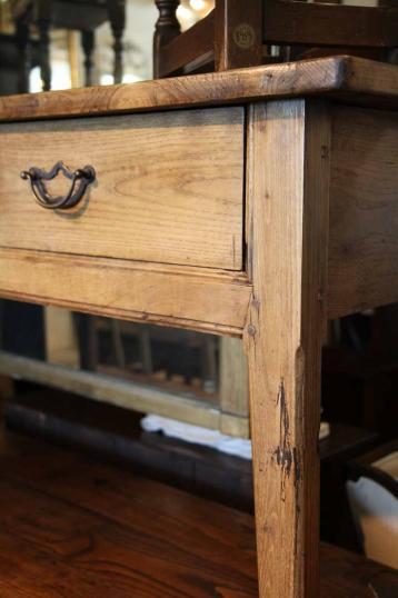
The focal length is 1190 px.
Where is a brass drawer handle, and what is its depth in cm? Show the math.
Pixel: (59, 200)
Opposite edges: (31, 187), (95, 179)
Size in the image = √((95 - 31)² + (187 - 179)²) = 64 px
Physical size ≈ 8.5 cm
Depth = focal length · physical size / size in the image = 1190 · 8.5 / 64 = 158.0 cm
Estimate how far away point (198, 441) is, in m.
2.313
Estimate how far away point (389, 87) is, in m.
1.366
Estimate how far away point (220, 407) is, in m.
2.261
